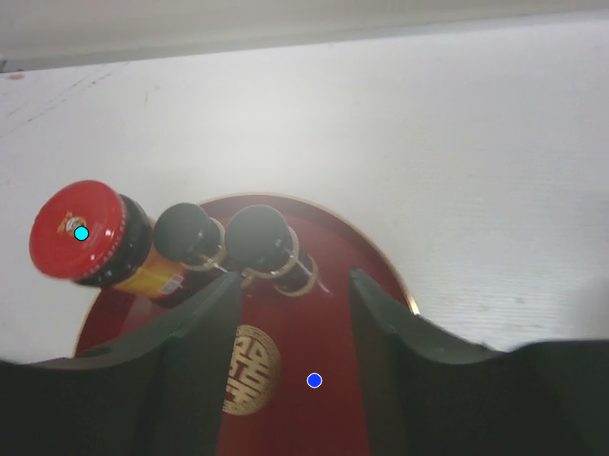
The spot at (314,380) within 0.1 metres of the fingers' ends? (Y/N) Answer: N
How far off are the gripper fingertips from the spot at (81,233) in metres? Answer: 0.155 metres
